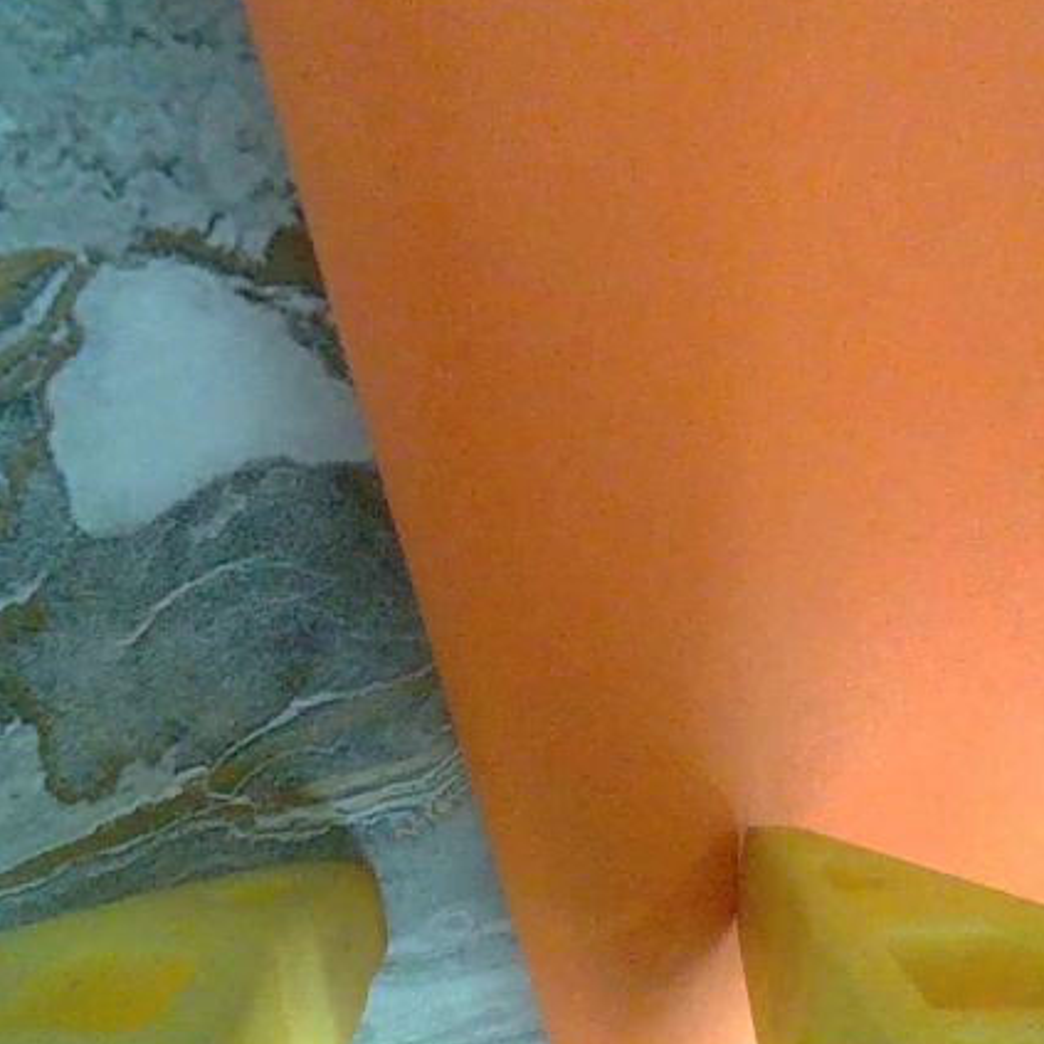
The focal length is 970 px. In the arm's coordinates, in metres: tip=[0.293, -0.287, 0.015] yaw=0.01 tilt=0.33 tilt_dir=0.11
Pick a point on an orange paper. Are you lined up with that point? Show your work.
Orange paper: pixel (810, 290)
Going straight down, the gripper lands at: (534, 878)
Offset right in the picture ≈ 0.023 m
Offset up in the picture ≈ 0.056 m
Picture right, in the arm's axes = (cos(yaw), sin(yaw)) = (cos(0.01), sin(0.01)) = (1.000, 0.010)
Picture up, in the arm's axes = (-sin(yaw), cos(yaw)) = (-0.010, 1.000)
Move = offset right · picture right + offset up · picture up = 0.023 · (1.000, 0.010) + 0.056 · (-0.010, 1.000) = (0.022, 0.056) m
Target = tip + move = (0.293, -0.287) + (0.022, 0.056) = (0.315, -0.231) m
Distance to move = √(0.022² + 0.056²) = 0.060 m
Lined up (within 0.02 m)? 0.060 ≥ 0.02, so no
